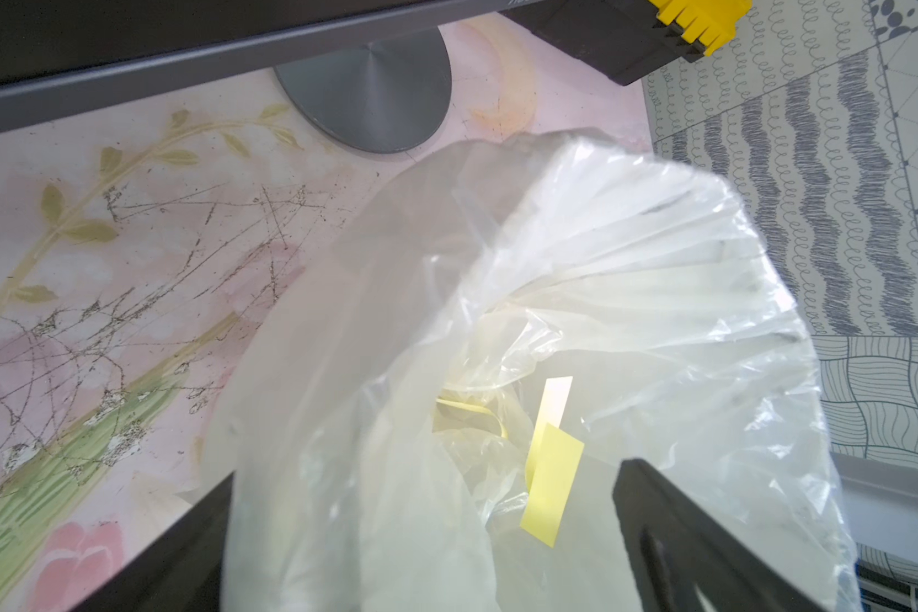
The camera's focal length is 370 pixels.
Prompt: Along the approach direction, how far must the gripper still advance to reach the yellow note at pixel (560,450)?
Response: Around 93 mm

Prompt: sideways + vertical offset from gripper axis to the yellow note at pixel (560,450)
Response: 71 mm right, 102 mm down

